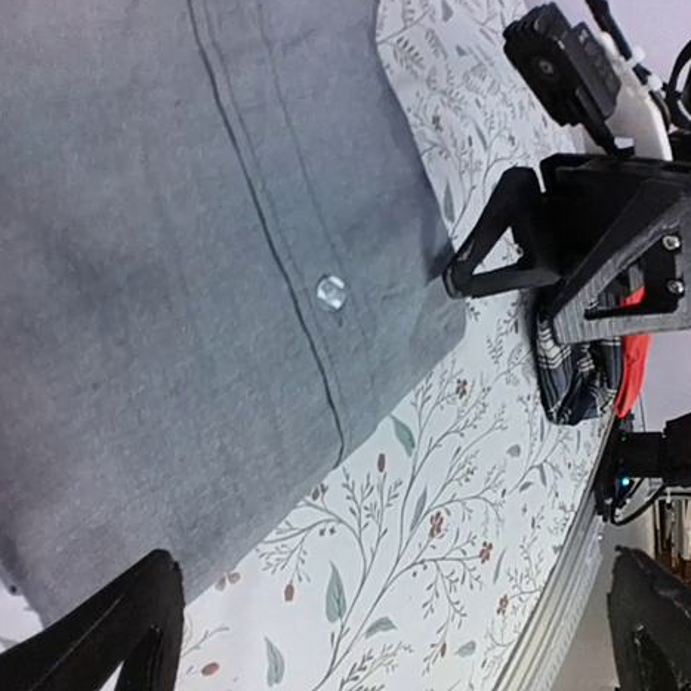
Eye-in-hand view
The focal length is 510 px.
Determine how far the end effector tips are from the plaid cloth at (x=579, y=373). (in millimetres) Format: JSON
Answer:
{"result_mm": 408}
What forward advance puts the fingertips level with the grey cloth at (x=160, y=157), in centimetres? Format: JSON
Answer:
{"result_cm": 8.3}
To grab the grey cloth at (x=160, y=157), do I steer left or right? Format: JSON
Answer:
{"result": "left"}
